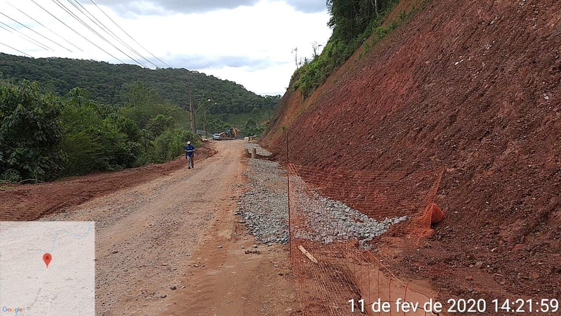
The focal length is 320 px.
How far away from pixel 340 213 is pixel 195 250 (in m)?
3.16

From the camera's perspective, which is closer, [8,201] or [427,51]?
[8,201]

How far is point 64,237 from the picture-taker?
5.51 m

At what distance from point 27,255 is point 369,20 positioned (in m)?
22.5

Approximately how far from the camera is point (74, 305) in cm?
354

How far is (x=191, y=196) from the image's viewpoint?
907 centimetres

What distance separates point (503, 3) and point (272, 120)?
30804 mm

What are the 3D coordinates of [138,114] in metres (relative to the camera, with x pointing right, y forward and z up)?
(-15.39, 35.22, 4.69)

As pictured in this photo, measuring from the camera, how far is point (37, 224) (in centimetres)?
611

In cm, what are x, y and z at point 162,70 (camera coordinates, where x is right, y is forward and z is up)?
(-2594, 7150, 1918)

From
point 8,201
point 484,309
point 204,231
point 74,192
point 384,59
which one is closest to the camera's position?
point 484,309

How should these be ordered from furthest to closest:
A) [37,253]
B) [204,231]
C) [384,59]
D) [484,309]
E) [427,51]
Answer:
[384,59] > [427,51] > [204,231] > [37,253] > [484,309]

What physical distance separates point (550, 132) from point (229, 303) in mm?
5412

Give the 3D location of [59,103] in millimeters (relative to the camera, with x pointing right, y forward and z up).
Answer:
(-7620, 11180, 1865)

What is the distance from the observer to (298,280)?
4254 millimetres

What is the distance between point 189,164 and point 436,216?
39.4ft

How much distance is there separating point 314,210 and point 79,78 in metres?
41.9

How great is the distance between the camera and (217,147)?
3100cm

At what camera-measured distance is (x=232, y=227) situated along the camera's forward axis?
643cm

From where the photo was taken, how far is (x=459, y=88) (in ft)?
27.0

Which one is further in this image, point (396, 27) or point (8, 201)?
point (396, 27)

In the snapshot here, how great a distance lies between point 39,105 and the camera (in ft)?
32.9

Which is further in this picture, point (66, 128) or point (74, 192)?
point (66, 128)
